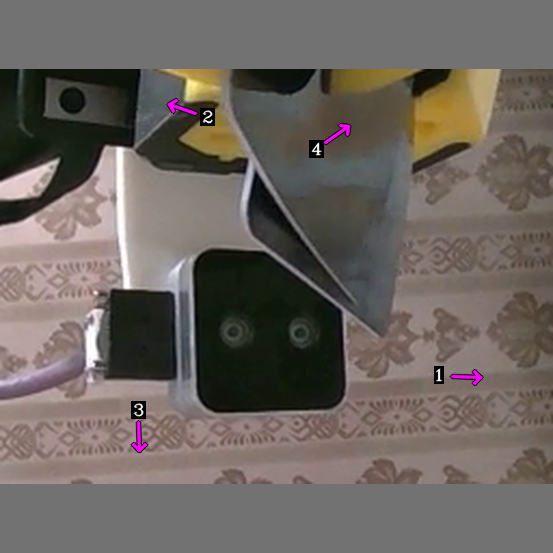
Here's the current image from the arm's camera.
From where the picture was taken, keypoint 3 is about 74 cm away.
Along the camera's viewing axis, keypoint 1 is 74 cm out.
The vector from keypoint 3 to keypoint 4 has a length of 67 cm.
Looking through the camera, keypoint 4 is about 10 cm away.
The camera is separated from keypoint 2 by 16 cm.
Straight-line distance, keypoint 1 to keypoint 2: 63 cm.
